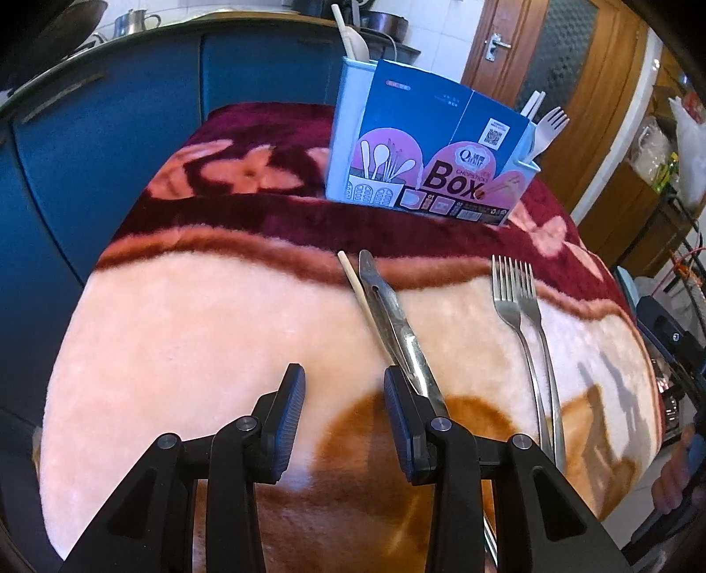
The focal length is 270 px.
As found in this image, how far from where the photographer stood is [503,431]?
0.383ft

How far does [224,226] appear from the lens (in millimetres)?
171

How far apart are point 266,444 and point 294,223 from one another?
0.15 meters

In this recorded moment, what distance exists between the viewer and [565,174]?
3.194 ft

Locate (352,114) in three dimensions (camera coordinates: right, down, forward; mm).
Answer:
(4, -126, 152)

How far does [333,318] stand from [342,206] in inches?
4.00

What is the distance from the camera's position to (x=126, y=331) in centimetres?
11.7

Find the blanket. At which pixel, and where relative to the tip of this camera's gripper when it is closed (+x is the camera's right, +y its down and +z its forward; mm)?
[199,344], offset (-74, -13, -8)

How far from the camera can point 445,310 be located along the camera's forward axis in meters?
0.16

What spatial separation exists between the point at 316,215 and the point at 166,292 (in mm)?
115

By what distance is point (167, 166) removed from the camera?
21.6 cm

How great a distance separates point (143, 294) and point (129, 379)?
5.4 cm

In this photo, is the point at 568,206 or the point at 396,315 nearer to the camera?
the point at 396,315

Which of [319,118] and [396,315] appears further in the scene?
[319,118]

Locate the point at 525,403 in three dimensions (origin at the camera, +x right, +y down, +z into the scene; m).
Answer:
(0.105, 0.060, 0.127)

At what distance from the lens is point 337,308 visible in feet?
0.48

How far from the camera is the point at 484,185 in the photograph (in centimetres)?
19.0

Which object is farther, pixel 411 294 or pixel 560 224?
pixel 560 224
